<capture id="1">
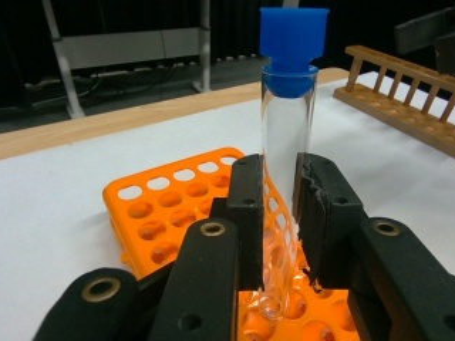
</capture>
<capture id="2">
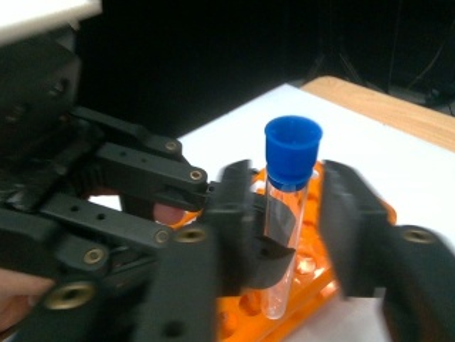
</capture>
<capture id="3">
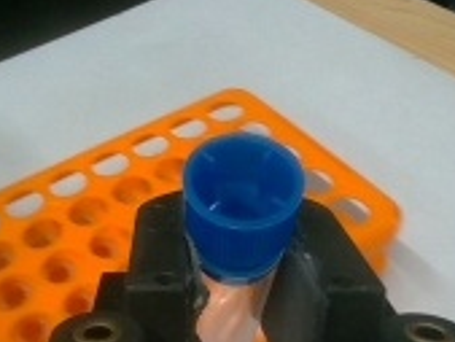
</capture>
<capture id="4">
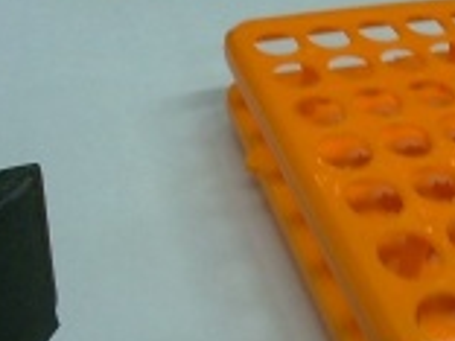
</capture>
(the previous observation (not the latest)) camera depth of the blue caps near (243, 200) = 0.09 m
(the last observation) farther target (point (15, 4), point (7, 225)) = point (15, 4)
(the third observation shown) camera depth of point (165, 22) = 0.48 m
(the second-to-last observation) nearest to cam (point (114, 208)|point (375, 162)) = point (114, 208)
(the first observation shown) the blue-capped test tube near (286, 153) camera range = 0.08 m
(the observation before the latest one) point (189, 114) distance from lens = 0.31 m
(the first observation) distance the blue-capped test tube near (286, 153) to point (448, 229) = 0.30 m
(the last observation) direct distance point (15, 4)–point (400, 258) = 0.27 m
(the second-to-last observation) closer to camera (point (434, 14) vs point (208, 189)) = point (208, 189)
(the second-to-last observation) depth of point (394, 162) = 0.34 m
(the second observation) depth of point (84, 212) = 0.11 m
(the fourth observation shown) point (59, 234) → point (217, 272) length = 0.06 m
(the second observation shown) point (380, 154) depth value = 0.35 m
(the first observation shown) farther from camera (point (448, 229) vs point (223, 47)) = point (223, 47)
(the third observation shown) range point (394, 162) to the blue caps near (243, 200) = 0.27 m
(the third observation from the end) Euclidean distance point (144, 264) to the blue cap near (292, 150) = 0.06 m
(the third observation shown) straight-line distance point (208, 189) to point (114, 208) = 0.18 m
